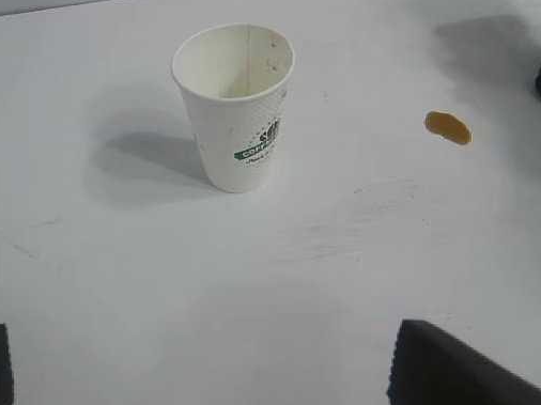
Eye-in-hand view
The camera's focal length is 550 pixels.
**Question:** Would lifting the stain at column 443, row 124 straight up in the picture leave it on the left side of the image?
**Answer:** no

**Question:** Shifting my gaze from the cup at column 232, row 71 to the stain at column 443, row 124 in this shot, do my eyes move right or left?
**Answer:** right

